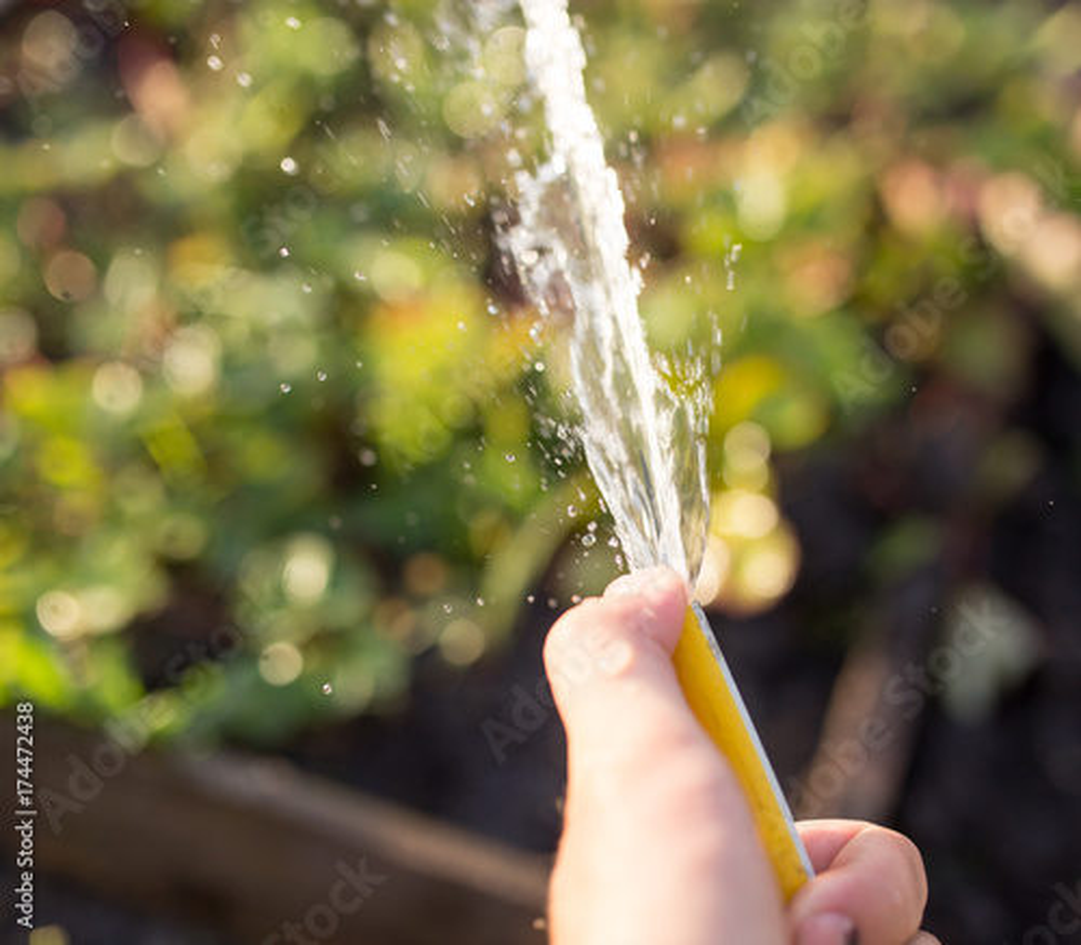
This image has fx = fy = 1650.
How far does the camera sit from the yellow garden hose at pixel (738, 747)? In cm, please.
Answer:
Close to 41.2 centimeters.
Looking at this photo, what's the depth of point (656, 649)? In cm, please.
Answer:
Its depth is about 41.3 centimeters.
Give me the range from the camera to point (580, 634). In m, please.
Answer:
Somewhere near 0.411 meters.
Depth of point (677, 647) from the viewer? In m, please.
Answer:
Roughly 0.425 meters from the viewpoint.
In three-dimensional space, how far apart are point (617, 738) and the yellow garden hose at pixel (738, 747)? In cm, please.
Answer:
Just about 3.7 centimeters.
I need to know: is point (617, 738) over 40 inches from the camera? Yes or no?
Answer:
No
